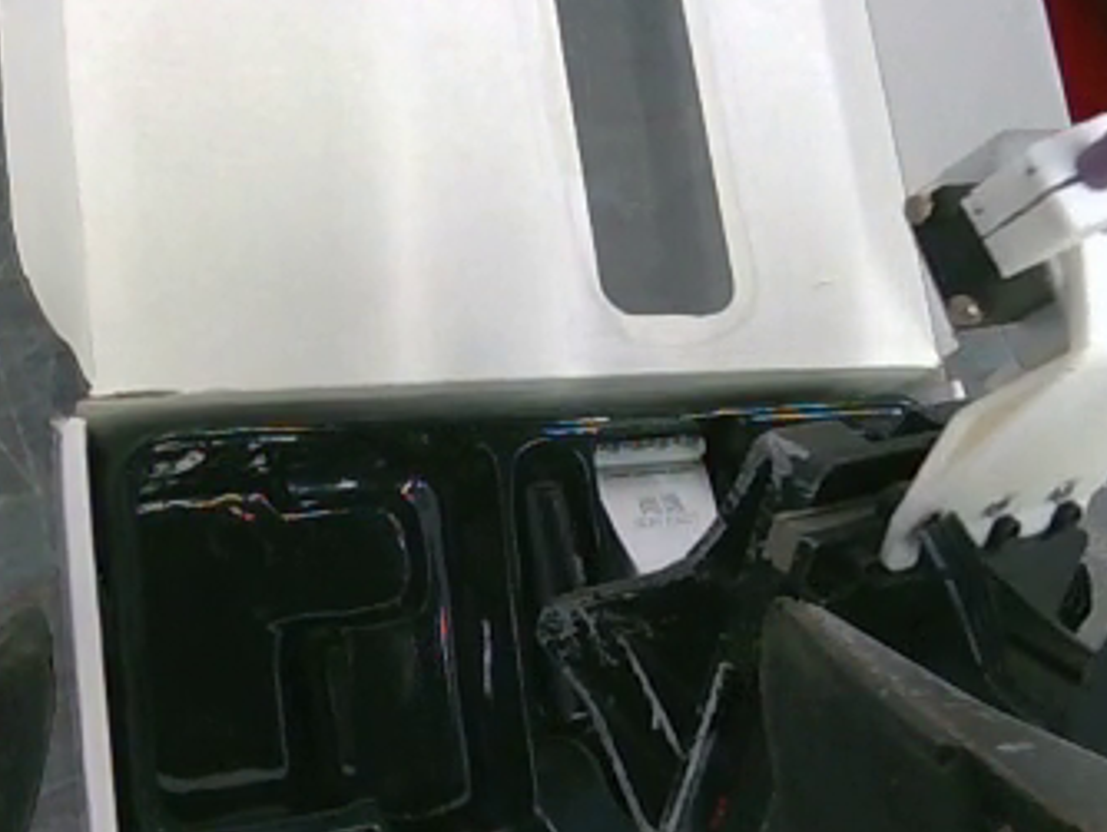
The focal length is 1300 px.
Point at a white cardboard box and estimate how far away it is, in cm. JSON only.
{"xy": [293, 144], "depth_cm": 34.2}
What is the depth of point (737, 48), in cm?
40.0
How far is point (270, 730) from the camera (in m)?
0.329
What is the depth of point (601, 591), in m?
0.322
